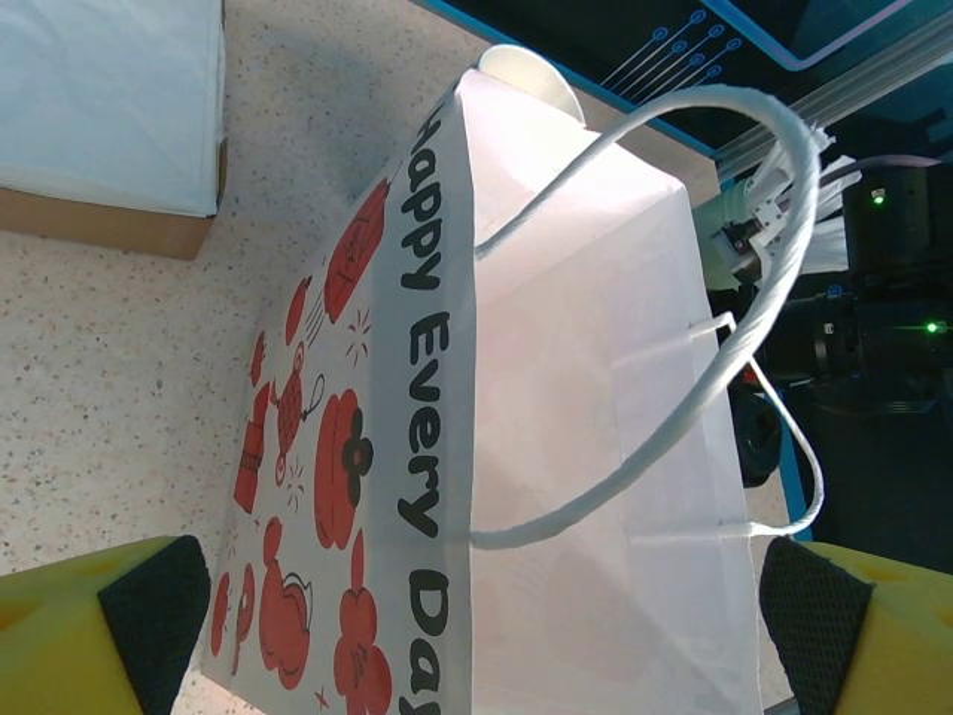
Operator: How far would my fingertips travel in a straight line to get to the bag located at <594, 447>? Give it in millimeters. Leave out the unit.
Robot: 182
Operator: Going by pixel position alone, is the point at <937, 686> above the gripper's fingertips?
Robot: no
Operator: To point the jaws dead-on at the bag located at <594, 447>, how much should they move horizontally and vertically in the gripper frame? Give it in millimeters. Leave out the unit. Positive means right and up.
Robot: (50, -86)
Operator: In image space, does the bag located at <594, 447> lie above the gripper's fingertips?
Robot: yes
